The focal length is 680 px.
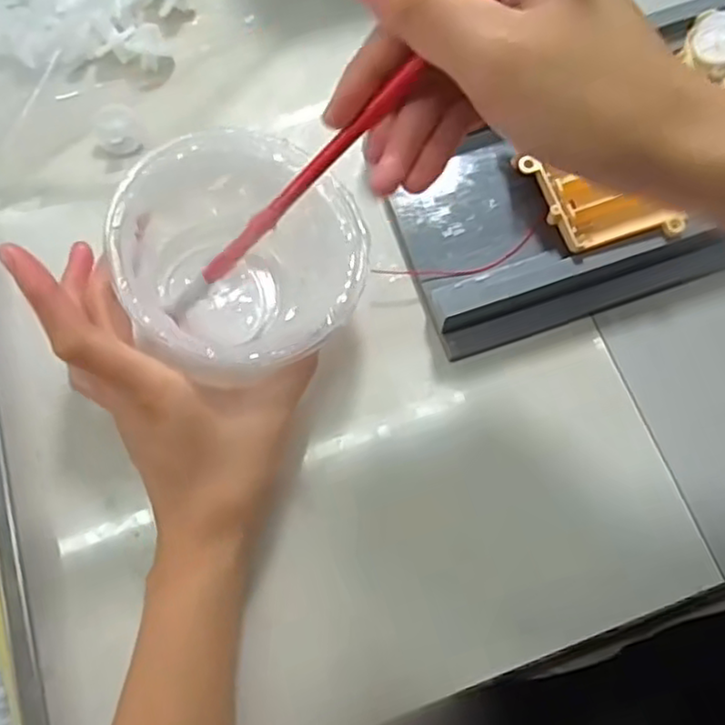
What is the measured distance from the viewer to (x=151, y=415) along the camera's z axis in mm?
274

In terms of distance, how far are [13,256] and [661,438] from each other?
0.303m

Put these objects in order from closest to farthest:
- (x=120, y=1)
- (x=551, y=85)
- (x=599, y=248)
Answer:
(x=551, y=85) → (x=599, y=248) → (x=120, y=1)

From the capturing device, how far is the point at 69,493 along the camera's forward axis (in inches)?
13.66

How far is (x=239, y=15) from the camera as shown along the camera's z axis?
41.7 cm

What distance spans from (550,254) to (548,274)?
0.016 metres

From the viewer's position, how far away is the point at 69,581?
0.335 m

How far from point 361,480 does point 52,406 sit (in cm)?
16.6

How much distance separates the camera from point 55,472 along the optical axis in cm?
34.8

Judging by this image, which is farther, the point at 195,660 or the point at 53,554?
the point at 53,554

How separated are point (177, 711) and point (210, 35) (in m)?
0.371

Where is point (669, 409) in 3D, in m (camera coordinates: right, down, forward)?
(0.151, 0.022, 0.343)

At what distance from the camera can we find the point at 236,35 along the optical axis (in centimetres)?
41.9

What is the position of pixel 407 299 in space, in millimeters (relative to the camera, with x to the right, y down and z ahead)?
(24, -34, 366)

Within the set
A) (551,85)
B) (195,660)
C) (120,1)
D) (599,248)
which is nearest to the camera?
(551,85)

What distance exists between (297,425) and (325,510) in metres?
0.044

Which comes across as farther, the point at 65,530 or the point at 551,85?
the point at 65,530

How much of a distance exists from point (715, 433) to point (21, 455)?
341 millimetres

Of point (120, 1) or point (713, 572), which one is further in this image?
point (120, 1)

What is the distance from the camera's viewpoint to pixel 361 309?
362 millimetres

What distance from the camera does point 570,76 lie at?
0.188 m

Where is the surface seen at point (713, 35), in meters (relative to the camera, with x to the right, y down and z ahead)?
(0.176, -0.165, 0.340)

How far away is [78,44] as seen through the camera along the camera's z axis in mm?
398
